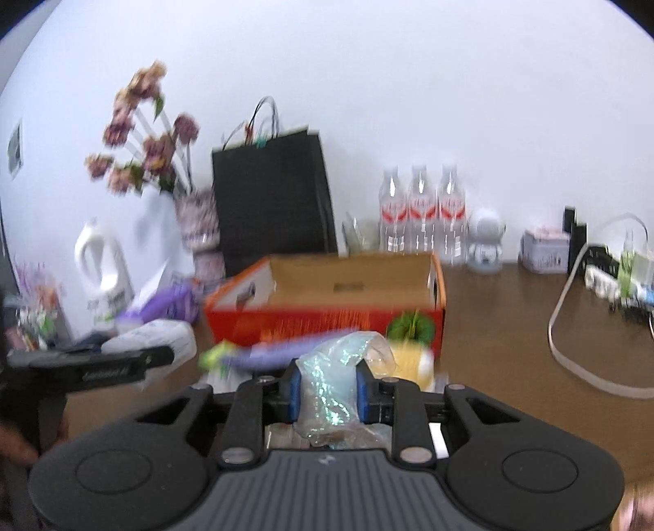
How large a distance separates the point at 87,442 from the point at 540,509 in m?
0.09

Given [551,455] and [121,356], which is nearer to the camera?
[551,455]

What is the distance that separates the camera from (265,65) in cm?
57.8

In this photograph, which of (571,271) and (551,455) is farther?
(571,271)

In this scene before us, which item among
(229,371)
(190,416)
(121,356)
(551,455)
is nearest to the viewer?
(551,455)

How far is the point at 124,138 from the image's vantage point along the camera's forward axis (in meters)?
0.56

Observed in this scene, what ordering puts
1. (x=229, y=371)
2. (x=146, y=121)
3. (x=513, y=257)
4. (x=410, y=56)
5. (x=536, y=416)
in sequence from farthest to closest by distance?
(x=146, y=121) → (x=513, y=257) → (x=410, y=56) → (x=229, y=371) → (x=536, y=416)

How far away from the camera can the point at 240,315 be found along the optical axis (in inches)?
15.25

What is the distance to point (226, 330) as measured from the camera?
40.6 cm

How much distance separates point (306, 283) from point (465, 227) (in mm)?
354

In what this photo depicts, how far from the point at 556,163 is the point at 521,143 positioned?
100 mm

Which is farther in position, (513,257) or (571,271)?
(513,257)

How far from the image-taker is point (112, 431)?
54 mm

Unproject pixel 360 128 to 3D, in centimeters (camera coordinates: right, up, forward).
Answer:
(7.0, 36.8, 59.8)

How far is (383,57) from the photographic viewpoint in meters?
0.51

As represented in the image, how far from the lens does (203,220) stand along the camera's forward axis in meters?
0.67

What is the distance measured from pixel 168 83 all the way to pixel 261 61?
1.066 feet

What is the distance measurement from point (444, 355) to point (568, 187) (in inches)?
21.43

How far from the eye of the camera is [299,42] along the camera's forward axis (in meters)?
0.53

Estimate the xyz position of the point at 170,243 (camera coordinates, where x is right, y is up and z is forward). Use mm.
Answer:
(-509, 163, 872)

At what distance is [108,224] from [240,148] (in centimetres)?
74.2

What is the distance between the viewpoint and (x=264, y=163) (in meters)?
0.59

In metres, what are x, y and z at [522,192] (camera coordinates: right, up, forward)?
(0.434, 0.228, 0.551)
